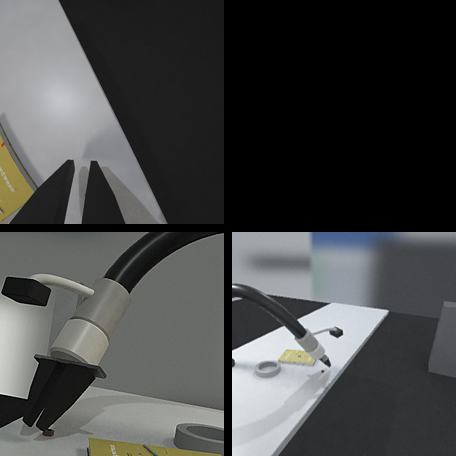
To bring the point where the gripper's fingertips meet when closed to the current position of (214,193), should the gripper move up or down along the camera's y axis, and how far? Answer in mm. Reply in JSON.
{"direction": "down", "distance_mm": 666}

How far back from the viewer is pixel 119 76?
120.8 centimetres

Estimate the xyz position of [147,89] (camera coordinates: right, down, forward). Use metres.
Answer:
(0.292, -0.185, 1.179)

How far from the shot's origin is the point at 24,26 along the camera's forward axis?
0.710ft

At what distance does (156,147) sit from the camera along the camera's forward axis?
106.3 centimetres

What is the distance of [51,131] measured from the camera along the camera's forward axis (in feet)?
0.55

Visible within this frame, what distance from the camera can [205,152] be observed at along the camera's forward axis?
1041mm

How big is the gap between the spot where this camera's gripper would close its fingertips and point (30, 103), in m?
0.11

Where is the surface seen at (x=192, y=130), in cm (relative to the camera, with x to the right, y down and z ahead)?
(65.8, 15.1, 109.0)

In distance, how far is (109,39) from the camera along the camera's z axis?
131.0 centimetres

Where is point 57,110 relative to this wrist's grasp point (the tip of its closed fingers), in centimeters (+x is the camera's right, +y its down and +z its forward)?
(-3.7, -5.5, 3.2)

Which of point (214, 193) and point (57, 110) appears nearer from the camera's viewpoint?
point (57, 110)

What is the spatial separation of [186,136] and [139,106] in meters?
0.46

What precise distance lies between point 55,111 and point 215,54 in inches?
69.85

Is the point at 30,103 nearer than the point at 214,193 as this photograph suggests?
Yes

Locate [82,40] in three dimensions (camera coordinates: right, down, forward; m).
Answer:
(-0.284, -0.695, 1.313)

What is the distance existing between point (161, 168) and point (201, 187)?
16.58 inches

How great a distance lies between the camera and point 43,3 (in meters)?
0.23

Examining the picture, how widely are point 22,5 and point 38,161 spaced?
0.34m

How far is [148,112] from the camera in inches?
44.51

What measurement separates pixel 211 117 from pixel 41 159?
136.4 cm

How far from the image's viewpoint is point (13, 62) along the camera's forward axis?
0.20 m

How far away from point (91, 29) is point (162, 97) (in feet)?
3.22
